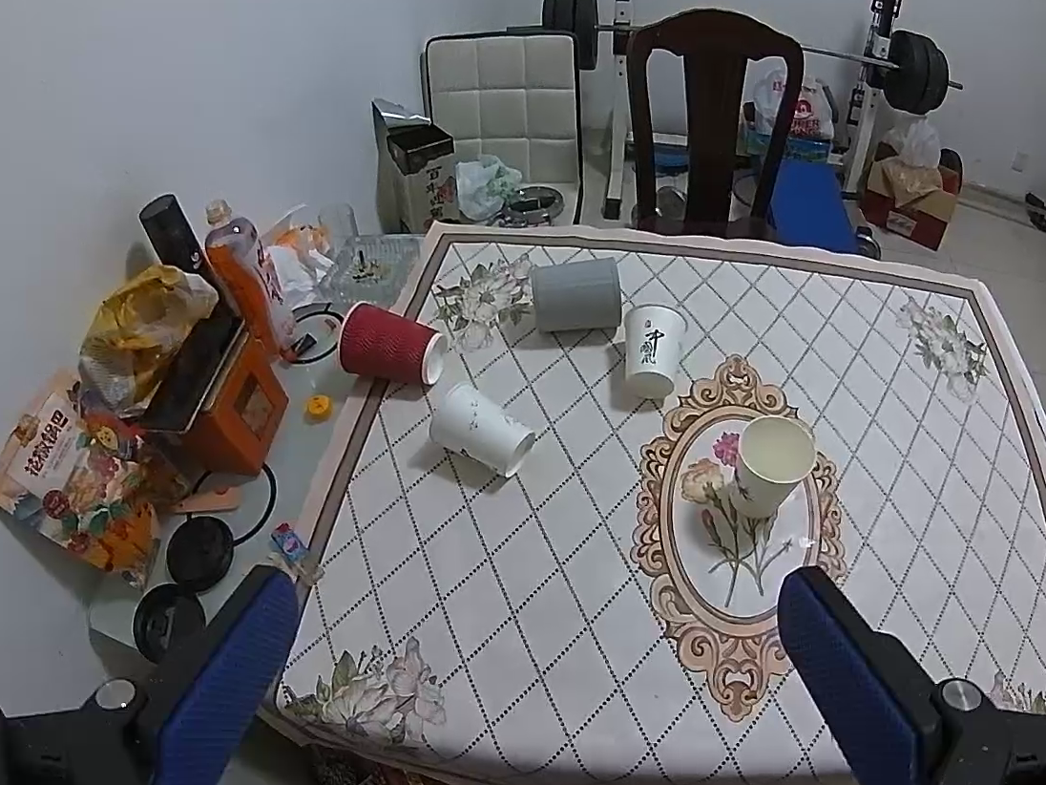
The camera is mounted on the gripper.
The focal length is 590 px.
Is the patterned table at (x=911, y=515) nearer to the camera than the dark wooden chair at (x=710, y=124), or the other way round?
The patterned table.

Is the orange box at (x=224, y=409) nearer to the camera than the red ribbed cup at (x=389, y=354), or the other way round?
The orange box.

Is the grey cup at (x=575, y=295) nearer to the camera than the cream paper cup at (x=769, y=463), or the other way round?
The cream paper cup.

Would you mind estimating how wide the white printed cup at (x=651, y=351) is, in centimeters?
6.4 cm.

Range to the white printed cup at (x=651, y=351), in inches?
24.5 in.

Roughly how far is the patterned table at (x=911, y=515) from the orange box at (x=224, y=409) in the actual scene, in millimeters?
742 mm.

